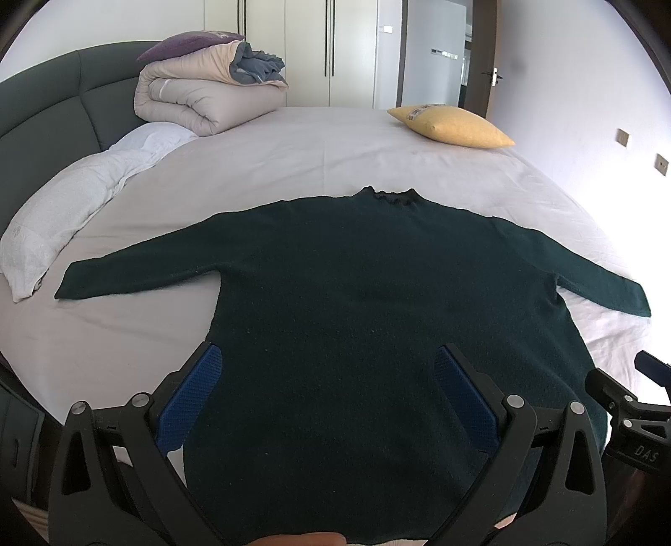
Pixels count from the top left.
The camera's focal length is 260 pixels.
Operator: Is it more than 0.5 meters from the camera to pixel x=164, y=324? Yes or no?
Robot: no
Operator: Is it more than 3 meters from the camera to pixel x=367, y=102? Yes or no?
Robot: no
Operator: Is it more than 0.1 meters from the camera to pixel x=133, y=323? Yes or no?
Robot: yes
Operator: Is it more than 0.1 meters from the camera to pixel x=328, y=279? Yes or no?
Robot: yes
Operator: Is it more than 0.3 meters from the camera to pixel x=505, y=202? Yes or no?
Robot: yes
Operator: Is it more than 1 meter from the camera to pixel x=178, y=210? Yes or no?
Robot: no
